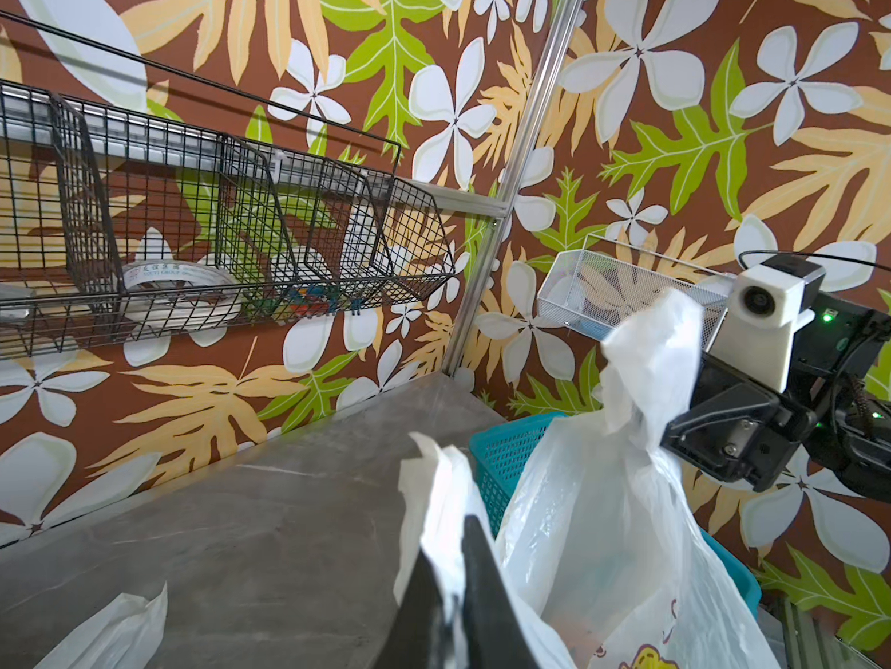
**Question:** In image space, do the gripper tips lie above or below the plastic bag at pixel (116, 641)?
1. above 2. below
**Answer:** 1

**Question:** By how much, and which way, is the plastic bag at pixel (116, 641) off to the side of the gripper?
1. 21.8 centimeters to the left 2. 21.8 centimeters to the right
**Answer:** 1

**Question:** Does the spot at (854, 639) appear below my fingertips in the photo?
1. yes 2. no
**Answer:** 1

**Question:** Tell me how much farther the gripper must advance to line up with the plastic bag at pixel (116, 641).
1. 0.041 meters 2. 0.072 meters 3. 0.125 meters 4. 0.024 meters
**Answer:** 2

